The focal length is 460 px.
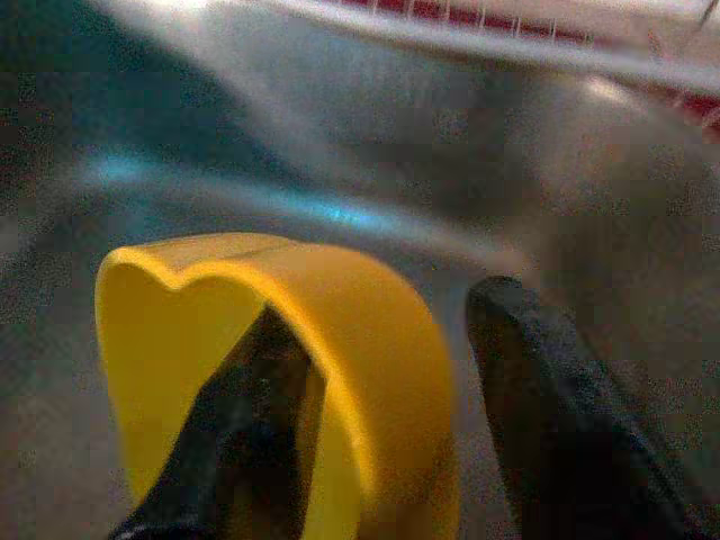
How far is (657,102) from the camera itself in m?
0.21

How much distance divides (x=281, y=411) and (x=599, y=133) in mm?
229

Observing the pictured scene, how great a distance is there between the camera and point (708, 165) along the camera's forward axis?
188mm

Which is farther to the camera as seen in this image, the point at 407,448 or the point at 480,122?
the point at 480,122

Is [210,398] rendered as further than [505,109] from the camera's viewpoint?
No

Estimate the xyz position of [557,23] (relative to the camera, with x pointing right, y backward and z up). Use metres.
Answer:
(0.114, -0.253, 0.137)

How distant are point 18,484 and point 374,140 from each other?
0.835 feet

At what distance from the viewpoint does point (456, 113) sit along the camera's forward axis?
0.25 m

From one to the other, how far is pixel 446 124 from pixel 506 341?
20.7 cm

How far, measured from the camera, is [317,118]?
27.2 cm

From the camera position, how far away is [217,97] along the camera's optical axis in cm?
27.6

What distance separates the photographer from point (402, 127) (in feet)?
0.87

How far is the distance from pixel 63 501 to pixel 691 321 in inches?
11.21

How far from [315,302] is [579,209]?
8.67 inches

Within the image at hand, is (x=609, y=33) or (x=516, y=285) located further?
(x=609, y=33)

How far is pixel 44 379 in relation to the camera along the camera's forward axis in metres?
0.24

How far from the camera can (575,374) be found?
6.3 centimetres

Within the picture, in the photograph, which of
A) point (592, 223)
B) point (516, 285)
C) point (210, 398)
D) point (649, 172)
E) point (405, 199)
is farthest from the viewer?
point (405, 199)

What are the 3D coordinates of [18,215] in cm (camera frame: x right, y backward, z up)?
(-22.1, -29.1, 3.2)

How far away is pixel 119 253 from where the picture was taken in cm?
9.9

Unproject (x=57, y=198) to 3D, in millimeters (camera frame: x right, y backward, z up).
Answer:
(-205, -306, 45)

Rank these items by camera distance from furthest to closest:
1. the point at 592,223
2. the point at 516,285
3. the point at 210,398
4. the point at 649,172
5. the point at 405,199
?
1. the point at 405,199
2. the point at 592,223
3. the point at 649,172
4. the point at 516,285
5. the point at 210,398

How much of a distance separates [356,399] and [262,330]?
0.02 metres
